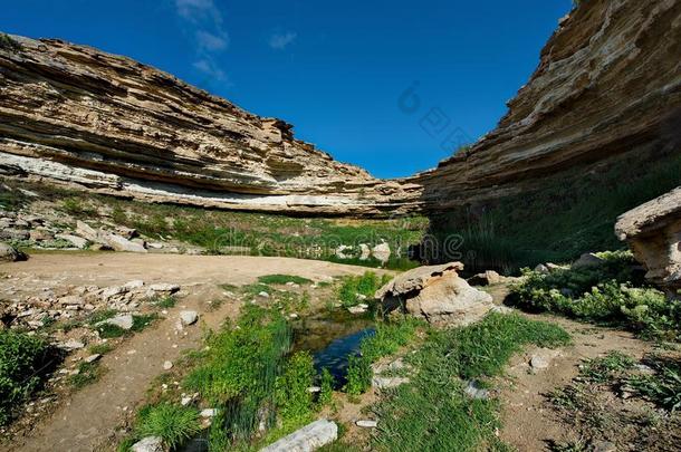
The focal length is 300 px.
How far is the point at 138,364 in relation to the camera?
5418 mm

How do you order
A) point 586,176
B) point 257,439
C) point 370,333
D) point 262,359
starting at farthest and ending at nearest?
point 586,176 → point 370,333 → point 262,359 → point 257,439

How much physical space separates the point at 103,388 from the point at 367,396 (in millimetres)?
4188

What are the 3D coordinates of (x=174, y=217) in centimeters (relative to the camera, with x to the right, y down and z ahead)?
(-1359, -73, 2439)

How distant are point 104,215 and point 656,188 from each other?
30197 mm

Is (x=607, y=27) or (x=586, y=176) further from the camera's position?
(x=586, y=176)

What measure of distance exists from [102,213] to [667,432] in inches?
1024

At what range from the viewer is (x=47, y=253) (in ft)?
37.3

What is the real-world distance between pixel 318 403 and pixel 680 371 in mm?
4418

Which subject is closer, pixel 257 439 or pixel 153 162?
pixel 257 439

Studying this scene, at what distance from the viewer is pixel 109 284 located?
7945mm

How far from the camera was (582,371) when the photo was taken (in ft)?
12.9

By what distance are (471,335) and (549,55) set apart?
24321 mm

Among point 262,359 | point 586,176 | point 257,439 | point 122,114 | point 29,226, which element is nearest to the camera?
point 257,439

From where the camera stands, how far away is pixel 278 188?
110 feet

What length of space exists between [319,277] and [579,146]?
19.7 m

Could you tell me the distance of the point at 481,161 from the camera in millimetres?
26797

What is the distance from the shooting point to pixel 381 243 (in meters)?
26.6

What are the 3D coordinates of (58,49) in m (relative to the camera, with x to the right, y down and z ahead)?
(-20.79, -13.01, 21.94)

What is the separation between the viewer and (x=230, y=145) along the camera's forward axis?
2956 cm

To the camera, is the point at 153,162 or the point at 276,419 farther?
the point at 153,162

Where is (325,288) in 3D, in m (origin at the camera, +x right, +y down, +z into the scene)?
(-0.61, 2.54, 12.07)

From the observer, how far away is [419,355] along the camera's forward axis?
5395 millimetres
